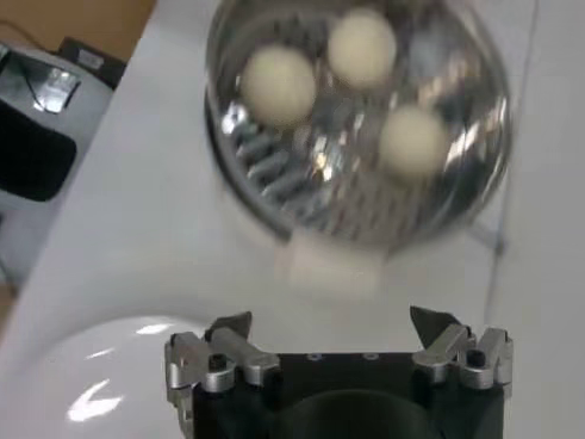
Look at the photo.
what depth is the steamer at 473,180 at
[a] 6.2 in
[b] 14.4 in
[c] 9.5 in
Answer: [b] 14.4 in
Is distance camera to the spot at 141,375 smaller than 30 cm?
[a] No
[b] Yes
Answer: [a] No
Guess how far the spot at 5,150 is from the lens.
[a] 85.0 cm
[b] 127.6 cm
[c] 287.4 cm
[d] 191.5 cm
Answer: [a] 85.0 cm
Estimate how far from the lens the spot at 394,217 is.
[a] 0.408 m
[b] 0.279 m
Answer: [a] 0.408 m
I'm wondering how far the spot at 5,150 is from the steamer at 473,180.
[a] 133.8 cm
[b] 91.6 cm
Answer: [b] 91.6 cm
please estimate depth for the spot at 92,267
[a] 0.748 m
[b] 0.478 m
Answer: [b] 0.478 m
